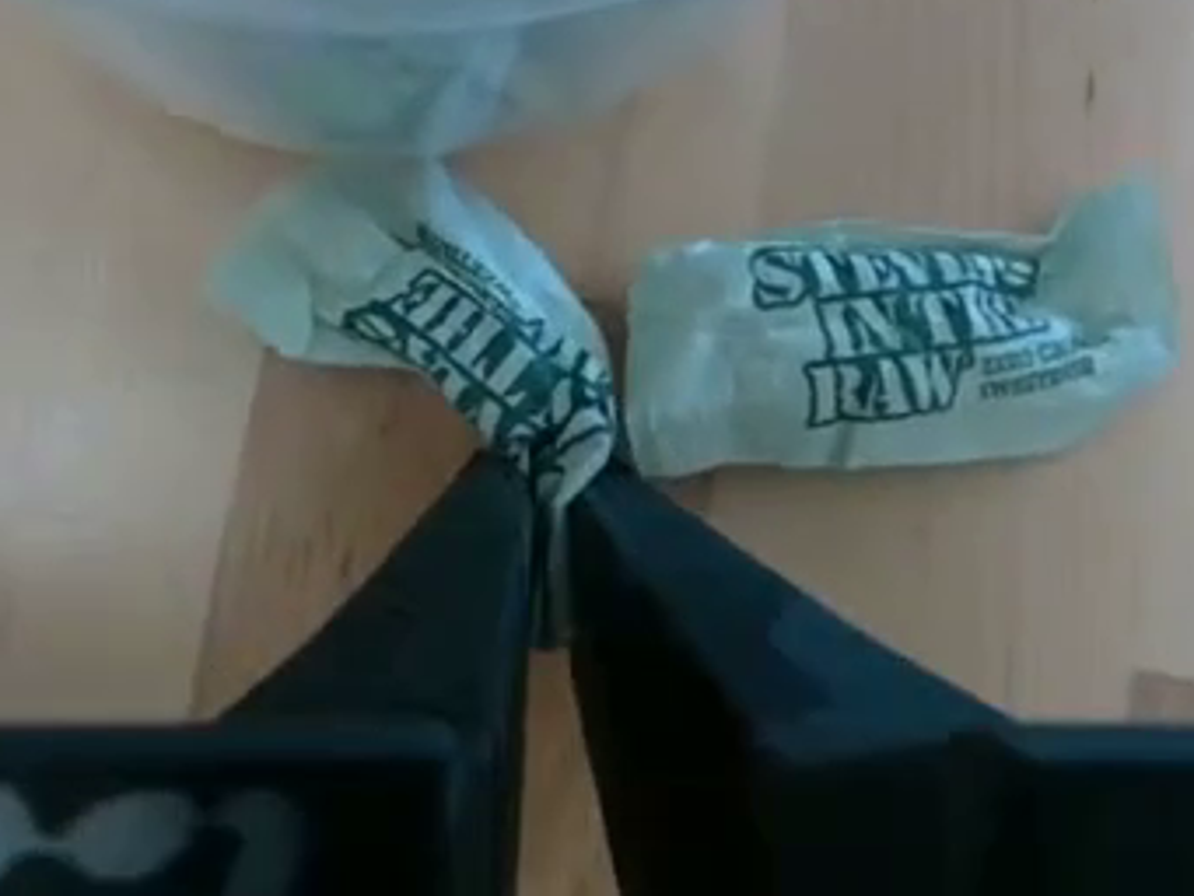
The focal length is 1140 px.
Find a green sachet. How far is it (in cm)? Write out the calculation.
Position in the image: (845, 344)
Edges: (882, 224), (914, 463)
Apparent size = √((914 - 882)² + (463 - 224)²) = 241 px
True size ≈ 2.3 cm
Distance = focal length · true size / apparent size = 1140 · 2.3 / 241 = 10.9 cm
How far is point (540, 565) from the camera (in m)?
0.091
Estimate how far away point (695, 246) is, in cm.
10.6
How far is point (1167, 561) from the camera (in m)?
0.108
